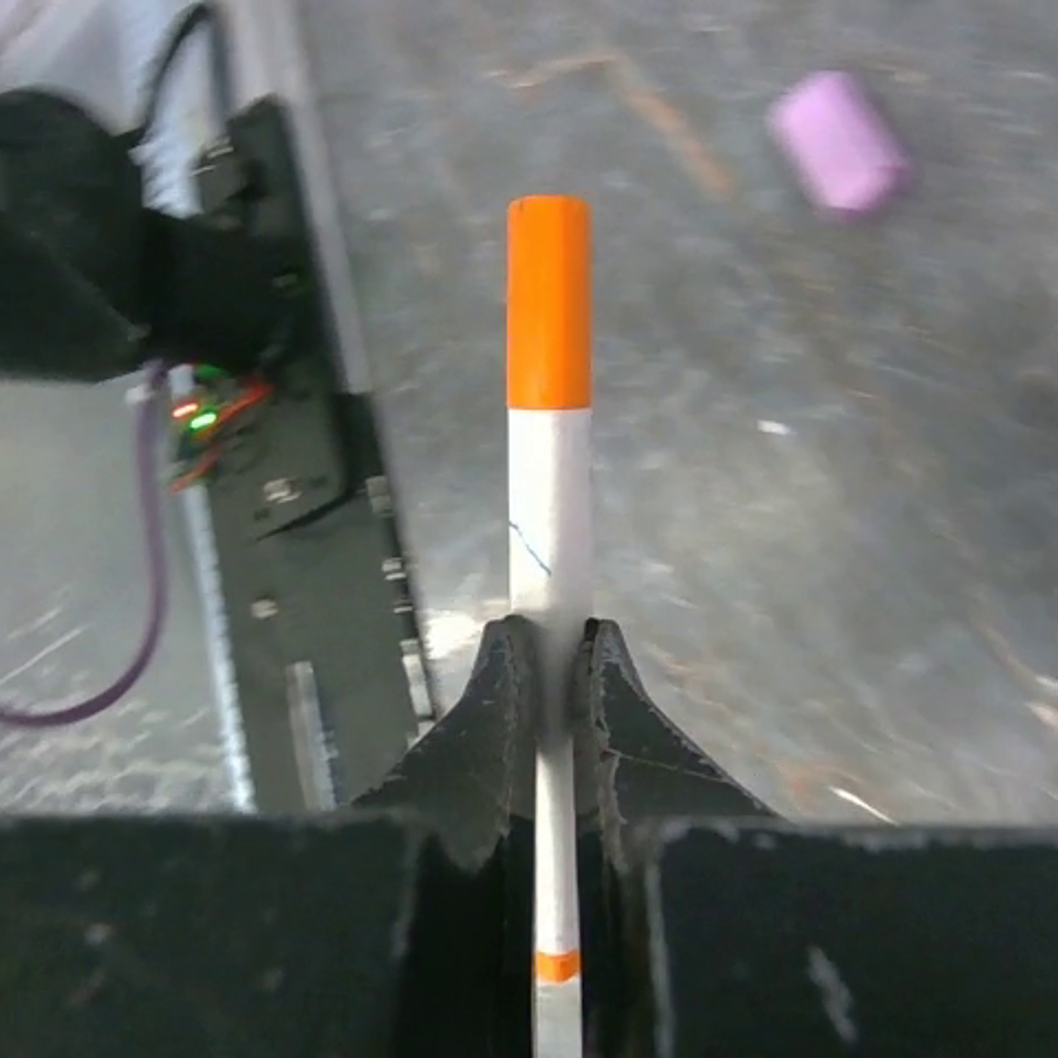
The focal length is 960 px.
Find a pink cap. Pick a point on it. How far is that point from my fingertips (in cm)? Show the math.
Where the fingertips would meet: pixel (562, 640), depth ≈ 15.0 cm
Pink cap: pixel (834, 137), depth ≈ 26.9 cm
Forward = object depth - fingertip depth = 26.9 - 15.0 = 11.9 cm
Right of the fingertips ≈ 7.6 cm
Down from the fingertips ≈ -12.8 cm
Straight-line distance = √(forward² + right² + down²) = √(11.9² + 7.6² + (-12.8)²) = 19.1 cm
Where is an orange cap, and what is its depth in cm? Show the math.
Position in the image: (547, 219)
Edges: (548, 197), (548, 408)
Size in the image = 408 - 197 = 211 px
True size ≈ 2.9 cm
Distance from the camera = focal length · true size / size in the image = 960 · 2.9 / 211 = 13.2 cm
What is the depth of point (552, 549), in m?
0.14
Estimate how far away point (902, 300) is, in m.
0.27
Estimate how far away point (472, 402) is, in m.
0.36
